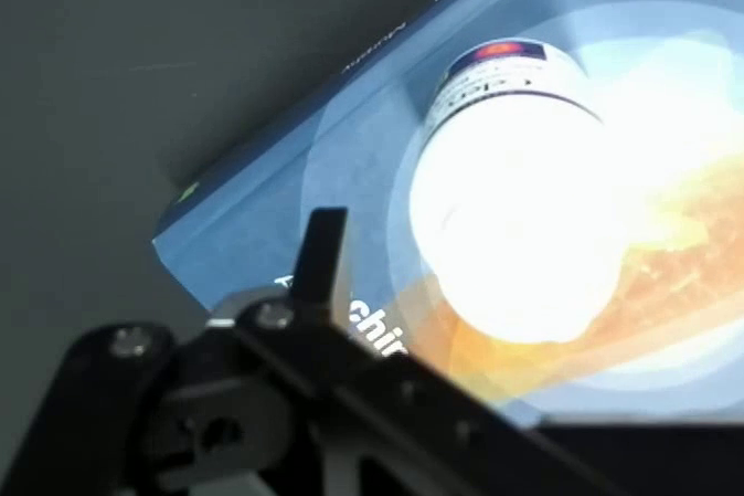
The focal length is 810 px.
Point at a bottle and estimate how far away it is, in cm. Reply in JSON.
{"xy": [516, 208], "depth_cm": 18.5}
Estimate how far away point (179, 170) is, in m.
0.332
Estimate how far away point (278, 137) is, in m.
0.286
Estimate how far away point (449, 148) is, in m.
0.195
